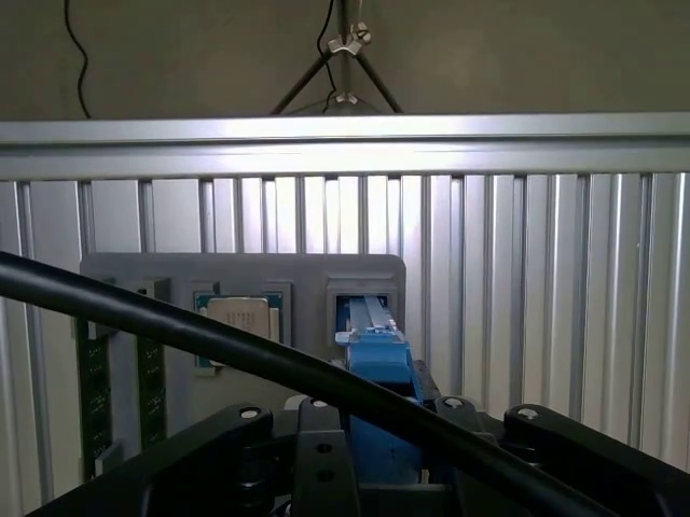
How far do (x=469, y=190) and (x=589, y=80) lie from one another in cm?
110.9

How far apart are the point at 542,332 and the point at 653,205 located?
4.31 inches

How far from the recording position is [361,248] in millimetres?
273

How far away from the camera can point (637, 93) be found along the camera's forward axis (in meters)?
1.117

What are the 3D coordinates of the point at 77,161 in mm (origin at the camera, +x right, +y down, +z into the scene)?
(-172, -66, 270)

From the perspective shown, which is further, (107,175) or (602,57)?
(602,57)

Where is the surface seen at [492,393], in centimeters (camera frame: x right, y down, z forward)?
(9.8, 8.7, 28.0)

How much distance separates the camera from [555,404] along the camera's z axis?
28.1 centimetres

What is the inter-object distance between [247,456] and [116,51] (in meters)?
1.310

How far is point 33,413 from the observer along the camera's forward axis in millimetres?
282

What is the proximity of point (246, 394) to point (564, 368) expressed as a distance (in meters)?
0.210

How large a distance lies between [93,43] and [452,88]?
37.56 inches

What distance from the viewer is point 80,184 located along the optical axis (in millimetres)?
272

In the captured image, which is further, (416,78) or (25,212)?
(416,78)

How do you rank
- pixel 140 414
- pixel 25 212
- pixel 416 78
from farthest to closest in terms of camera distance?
1. pixel 416 78
2. pixel 25 212
3. pixel 140 414

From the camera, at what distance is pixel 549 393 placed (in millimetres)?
280

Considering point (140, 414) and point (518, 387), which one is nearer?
point (140, 414)

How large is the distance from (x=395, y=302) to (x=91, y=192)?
20.8 cm

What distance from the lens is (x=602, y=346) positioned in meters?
0.278

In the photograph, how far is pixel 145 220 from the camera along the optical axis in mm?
274

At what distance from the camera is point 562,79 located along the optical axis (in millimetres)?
1115

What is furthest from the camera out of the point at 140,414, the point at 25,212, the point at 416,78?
the point at 416,78

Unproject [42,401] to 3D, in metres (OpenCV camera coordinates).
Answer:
(-0.204, 0.093, 0.283)
